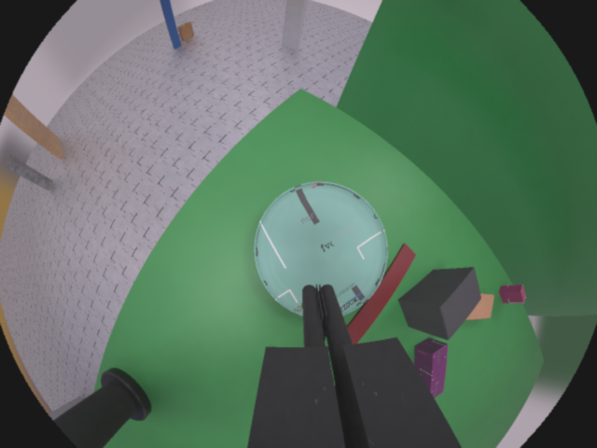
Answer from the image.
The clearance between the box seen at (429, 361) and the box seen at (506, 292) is 24.3cm.
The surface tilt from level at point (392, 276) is 1°.
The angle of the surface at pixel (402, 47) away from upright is 0°.
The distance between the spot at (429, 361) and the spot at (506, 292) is 27.4cm.
